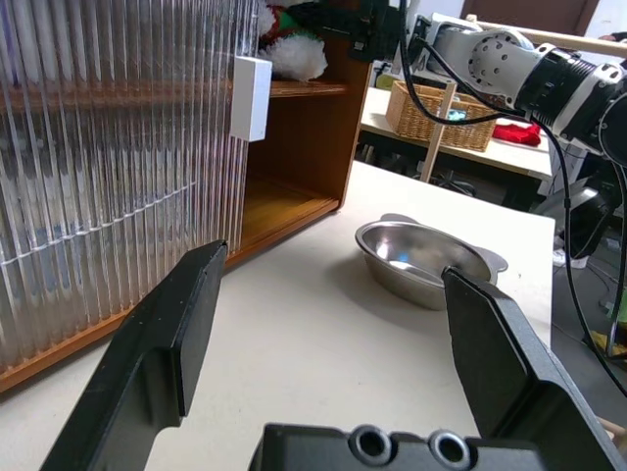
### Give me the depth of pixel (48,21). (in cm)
17.2 centimetres

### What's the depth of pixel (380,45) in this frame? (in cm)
36.3 centimetres

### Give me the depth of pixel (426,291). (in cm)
34.7 centimetres

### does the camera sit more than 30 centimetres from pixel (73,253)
no

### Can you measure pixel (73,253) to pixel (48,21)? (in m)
0.120 metres

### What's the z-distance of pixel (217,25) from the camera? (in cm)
25.1 centimetres

